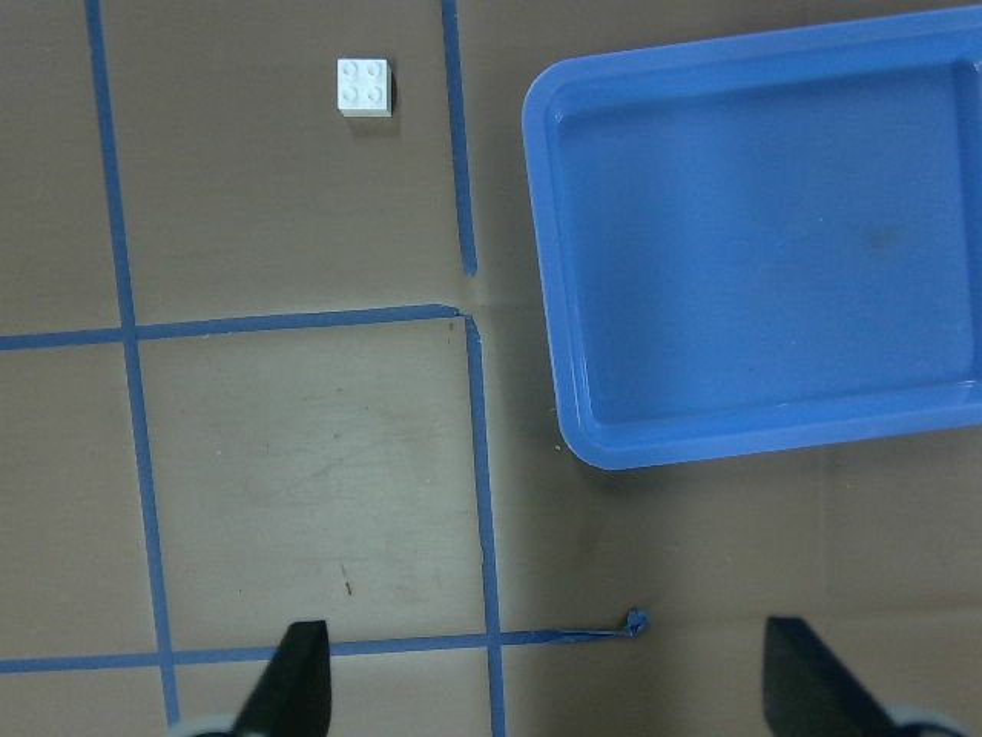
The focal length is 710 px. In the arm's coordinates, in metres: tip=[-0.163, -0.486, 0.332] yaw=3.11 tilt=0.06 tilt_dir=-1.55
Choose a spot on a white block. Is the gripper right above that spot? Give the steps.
White block: at (362, 77)
Where the gripper would land: (518, 426)
Offset right in the picture ≈ -0.098 m
Offset up in the picture ≈ 0.235 m
Picture right, in the arm's axes = (cos(yaw), sin(yaw)) = (cos(3.11), sin(3.11)) = (-1.000, 0.032)
Picture up, in the arm's axes = (-sin(yaw), cos(yaw)) = (-0.032, -1.000)
Move = offset right × picture right + offset up × picture up = -0.098 × (-1.000, 0.032) + 0.235 × (-0.032, -1.000) = (0.090, -0.238) m
Goal = tip + move = (-0.163, -0.486) + (0.090, -0.238) = (-0.073, -0.724) m
Distance to move = √(0.090² + (-0.238)²) = 0.254 m
Lined up (within 0.02 m)? 0.254 ≥ 0.02, so no
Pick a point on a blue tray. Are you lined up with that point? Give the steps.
Blue tray: at (758, 203)
Where the gripper would land: (518, 426)
Offset right in the picture ≈ 0.166 m
Offset up in the picture ≈ 0.151 m
Picture right, in the arm's axes = (cos(yaw), sin(yaw)) = (cos(3.11), sin(3.11)) = (-1.000, 0.032)
Picture up, in the arm's axes = (-sin(yaw), cos(yaw)) = (-0.032, -1.000)
Move = offset right × picture right + offset up × picture up = 0.166 × (-1.000, 0.032) + 0.151 × (-0.032, -1.000) = (-0.171, -0.146) m
Goal = tip + move = (-0.163, -0.486) + (-0.171, -0.146) = (-0.334, -0.632) m
Distance to move = √((-0.171)² + (-0.146)²) = 0.225 m
Lined up (within 0.02 m)? 0.225 ≥ 0.02, so no
